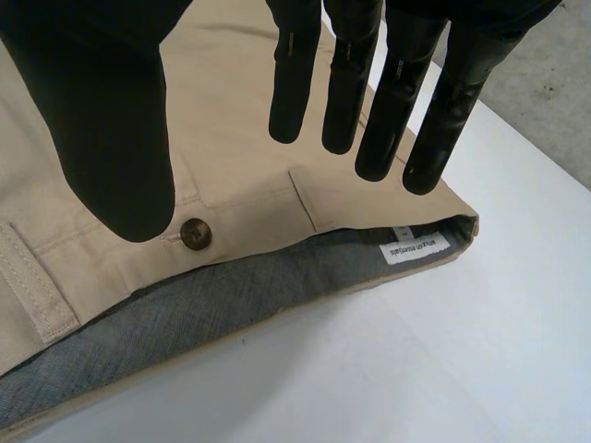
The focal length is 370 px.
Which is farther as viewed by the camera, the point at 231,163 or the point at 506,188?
the point at 506,188

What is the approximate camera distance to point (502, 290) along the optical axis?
30.6 centimetres

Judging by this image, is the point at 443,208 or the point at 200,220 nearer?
the point at 200,220

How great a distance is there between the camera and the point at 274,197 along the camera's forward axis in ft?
0.762

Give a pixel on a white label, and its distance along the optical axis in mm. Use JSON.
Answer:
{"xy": [417, 247], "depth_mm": 281}

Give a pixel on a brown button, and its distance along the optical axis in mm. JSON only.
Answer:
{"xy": [195, 233], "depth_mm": 194}

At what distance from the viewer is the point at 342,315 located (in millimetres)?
219

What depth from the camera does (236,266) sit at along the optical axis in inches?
7.96

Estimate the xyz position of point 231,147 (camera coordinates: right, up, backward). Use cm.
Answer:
(-4.2, 4.9, -25.0)

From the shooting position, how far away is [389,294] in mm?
245

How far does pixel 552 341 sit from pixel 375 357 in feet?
0.598

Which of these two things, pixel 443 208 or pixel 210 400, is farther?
pixel 443 208

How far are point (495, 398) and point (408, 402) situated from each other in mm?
73

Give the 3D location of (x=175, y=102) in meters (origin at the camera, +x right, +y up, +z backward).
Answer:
(-0.083, 0.082, -0.258)

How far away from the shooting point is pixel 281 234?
21.9 centimetres

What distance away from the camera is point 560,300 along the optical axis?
1.098 ft

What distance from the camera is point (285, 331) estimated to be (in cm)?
19.7

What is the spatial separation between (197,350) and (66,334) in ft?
0.178

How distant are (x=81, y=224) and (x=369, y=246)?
178 millimetres
